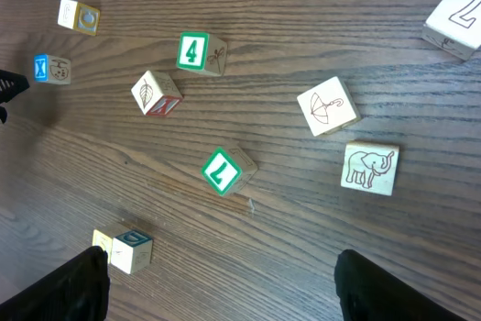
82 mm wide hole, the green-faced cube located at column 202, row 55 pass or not yes
